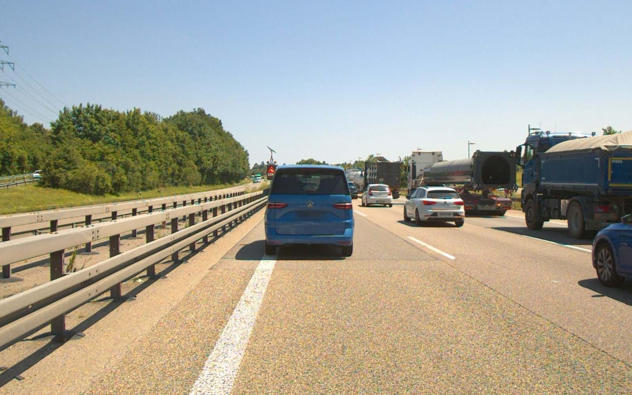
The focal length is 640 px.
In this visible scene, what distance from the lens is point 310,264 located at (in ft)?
40.3

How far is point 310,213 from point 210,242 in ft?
14.0

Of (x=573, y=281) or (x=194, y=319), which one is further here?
(x=573, y=281)

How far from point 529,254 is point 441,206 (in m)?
9.09

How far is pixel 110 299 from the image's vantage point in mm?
8308

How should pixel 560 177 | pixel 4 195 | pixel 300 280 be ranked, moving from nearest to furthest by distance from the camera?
pixel 300 280, pixel 560 177, pixel 4 195

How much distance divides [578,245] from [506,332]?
1037cm

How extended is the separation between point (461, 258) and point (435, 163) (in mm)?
30641

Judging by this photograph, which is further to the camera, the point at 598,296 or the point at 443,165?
the point at 443,165

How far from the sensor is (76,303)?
5904mm

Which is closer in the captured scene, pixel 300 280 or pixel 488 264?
pixel 300 280

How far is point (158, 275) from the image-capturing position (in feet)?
33.6

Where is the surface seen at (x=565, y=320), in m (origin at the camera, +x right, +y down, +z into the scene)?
(2.83, 1.33, 7.29)

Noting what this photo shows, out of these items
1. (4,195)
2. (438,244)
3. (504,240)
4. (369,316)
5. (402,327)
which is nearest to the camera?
(402,327)

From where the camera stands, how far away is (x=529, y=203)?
22806 mm

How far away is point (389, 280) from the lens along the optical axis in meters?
10.2

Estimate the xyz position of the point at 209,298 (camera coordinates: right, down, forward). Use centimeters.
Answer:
(-142, 128, 857)

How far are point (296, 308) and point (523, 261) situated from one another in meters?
6.59

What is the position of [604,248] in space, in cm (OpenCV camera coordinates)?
(451, 76, 1005)

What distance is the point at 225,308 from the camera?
787 cm

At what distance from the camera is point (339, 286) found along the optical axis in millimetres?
9626

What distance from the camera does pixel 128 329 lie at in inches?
268

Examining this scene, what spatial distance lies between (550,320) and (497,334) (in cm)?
107
